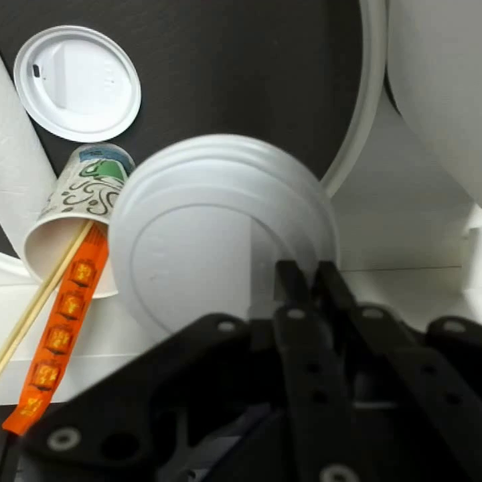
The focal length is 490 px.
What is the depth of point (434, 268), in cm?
57.5
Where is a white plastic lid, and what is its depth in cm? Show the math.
Location: (191, 248)
Endpoints: (110, 253), (330, 206)
Apparent size = sqrt((330 - 110)^2 + (253 - 206)^2) = 225 px
Real size ≈ 8.2 cm
Depth = focal length * real size / apparent size = 490 * 8.2 / 225 = 17.9 cm
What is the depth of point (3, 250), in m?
0.491
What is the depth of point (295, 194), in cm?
16.7
